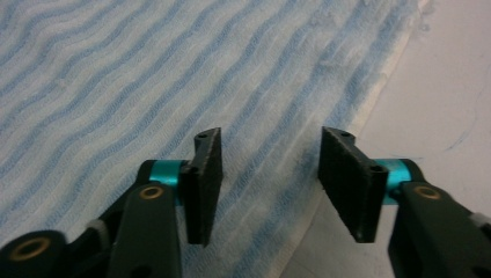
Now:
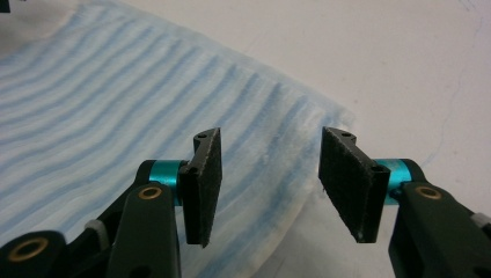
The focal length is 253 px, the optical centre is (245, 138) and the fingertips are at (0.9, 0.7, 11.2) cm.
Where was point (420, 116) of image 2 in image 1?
[451, 89]
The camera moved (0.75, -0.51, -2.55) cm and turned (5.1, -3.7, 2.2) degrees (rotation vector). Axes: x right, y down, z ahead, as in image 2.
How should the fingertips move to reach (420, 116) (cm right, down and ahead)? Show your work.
Match in image 1: (451, 89)
Lens distortion: small
Corrected for the turn = (451, 89) rotated by (-5.1, 3.7, -2.2) degrees = (475, 101)
Disparity in x = 475 - 420 = 55 px
Pixels from centre = 475 - 245 = 230 px
Depth = (focal length × move right - pixels from centre × move ahead) / disparity = (253 × 0.75 - 230 × (-2.55)) / 55 = (189.75 - (-586.5)) / 55 = 776.25 / 55 = 14.1 cm
Right of the camera ≈ 9.9 cm
Down from the camera ≈ -1.3 cm
Offset = (right, down, depth) - fingertips = (9.9, -1.3, 14.1) - (0.9, 0.7, 11.2) = (9.0, -2.0, 2.9) cm
Is that point where the fingertips would close? no
